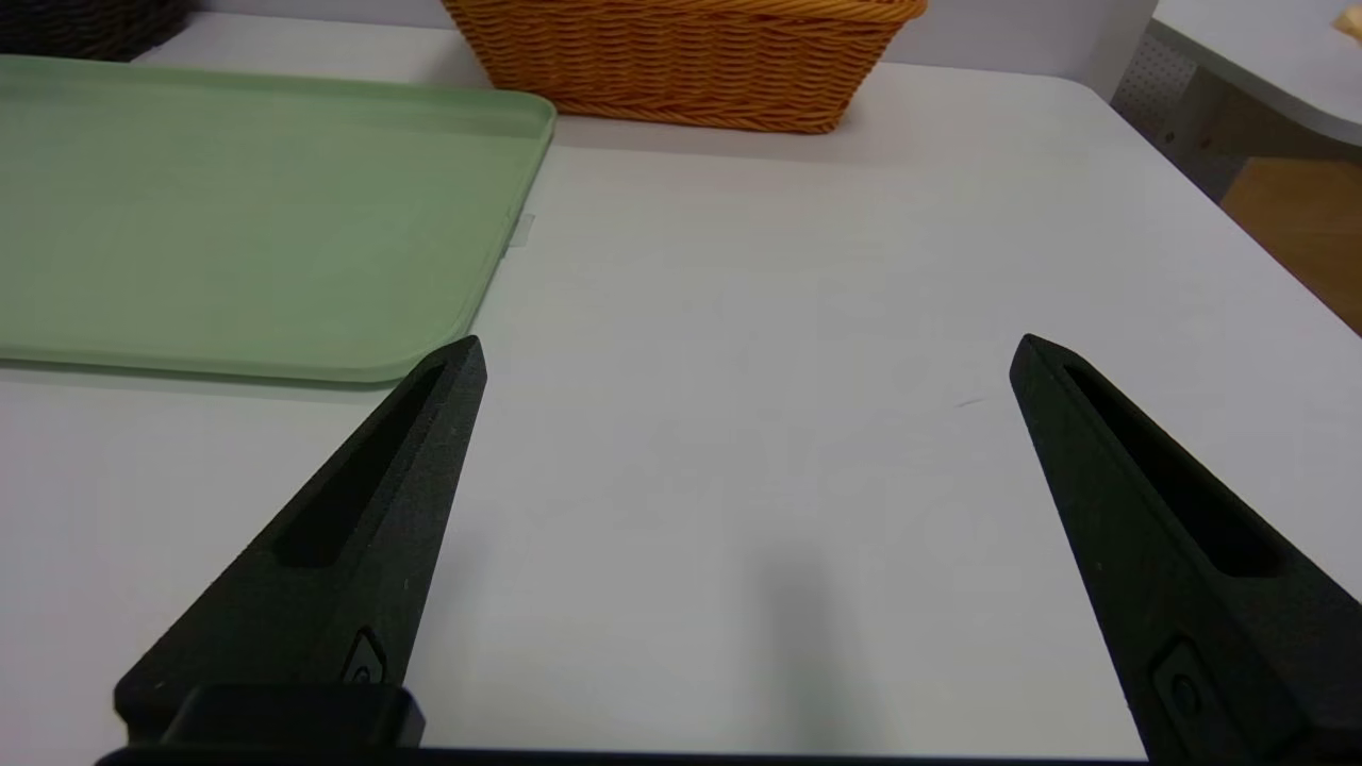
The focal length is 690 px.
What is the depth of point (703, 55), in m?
0.41
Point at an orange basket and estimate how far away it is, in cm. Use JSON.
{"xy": [753, 65], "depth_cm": 40.9}
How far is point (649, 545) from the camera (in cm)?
21.7
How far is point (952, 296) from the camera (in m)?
0.33
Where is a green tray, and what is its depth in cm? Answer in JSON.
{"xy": [258, 221], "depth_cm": 33.3}
